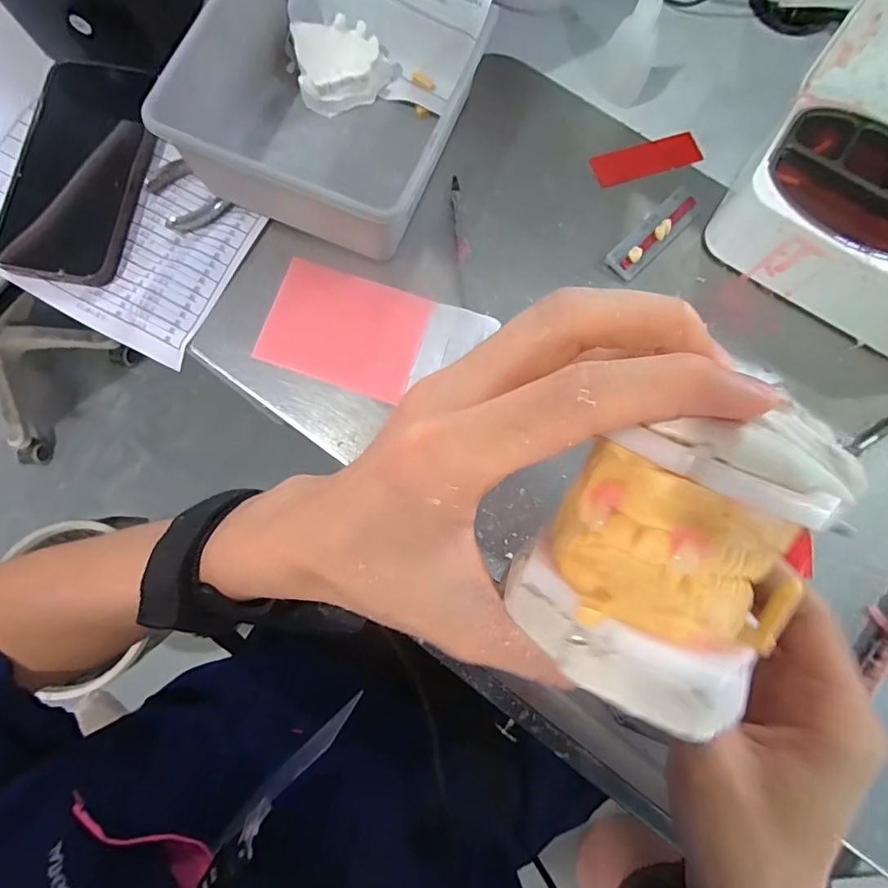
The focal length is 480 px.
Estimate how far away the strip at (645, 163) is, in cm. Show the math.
Edges: (593, 174), (698, 146)
True span ≈ 8.0 cm
Span in the image = sqrt((698 - 593)^2 + (174 - 146)^2) = 109 px
Distance = focal length * true span / span in the image = 480 * 8.0 / 109 = 35.2 cm
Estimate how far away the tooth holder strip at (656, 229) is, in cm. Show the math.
Edges: (613, 273), (693, 196)
True span ≈ 7.7 cm
Span in the image = sqrt((693 - 613)^2 + (273 - 196)^2) = 111 px
Distance = focal length * true span / span in the image = 480 * 7.7 / 111 = 33.3 cm
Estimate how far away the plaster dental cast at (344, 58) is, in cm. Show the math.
Edges: (299, 86), (400, 68)
True span ≈ 7.2 cm
Span in the image = sqrt((400 - 299)^2 + (86 - 68)^2) = 103 px
Distance = focal length * true span / span in the image = 480 * 7.2 / 103 = 33.6 cm
